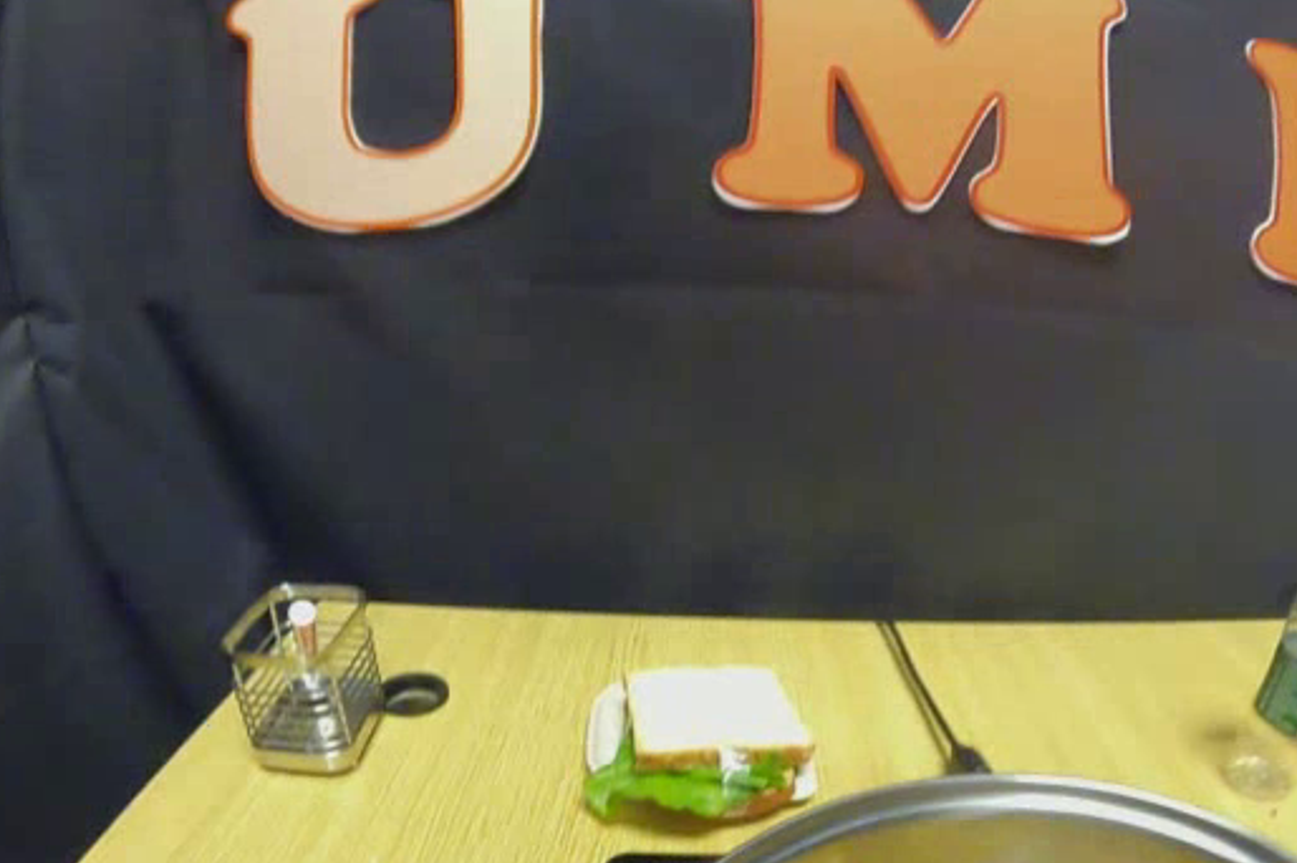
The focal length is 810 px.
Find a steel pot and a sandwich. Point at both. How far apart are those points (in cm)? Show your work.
Steel pot: pixel (1053, 841), depth ≈ 25.7 cm
Sandwich: pixel (717, 740), depth ≈ 44.2 cm
Gap across the image ≈ 10.9 cm
Depth gap = 44.2 - 25.7 = 18.5 cm
Distance = √(gap across the image² + depth gap²) = √(10.9² + 18.5²) = 21.5 cm
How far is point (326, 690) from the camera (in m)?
0.458
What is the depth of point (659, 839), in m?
0.415
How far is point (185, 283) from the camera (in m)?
0.664
